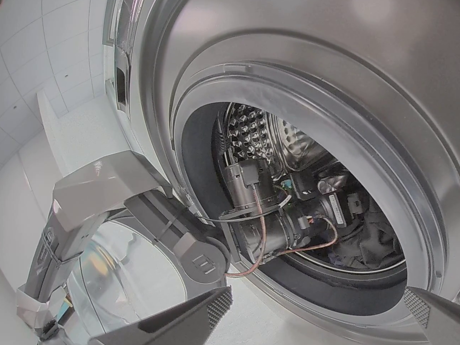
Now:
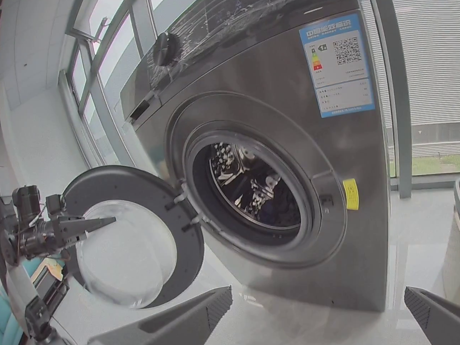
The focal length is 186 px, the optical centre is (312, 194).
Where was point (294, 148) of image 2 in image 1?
[448, 73]
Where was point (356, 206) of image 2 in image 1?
out of view
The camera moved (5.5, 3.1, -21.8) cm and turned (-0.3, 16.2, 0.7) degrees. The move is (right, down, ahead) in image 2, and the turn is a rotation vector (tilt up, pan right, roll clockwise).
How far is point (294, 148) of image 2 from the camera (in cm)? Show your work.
Match in image 1: (448, 73)
Lens distortion: too large to triangulate
Depth by eye ≈ 27.0 cm
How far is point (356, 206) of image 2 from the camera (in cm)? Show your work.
Match in image 1: out of view, so can't triangulate
Depth by eye ≈ 29.1 cm
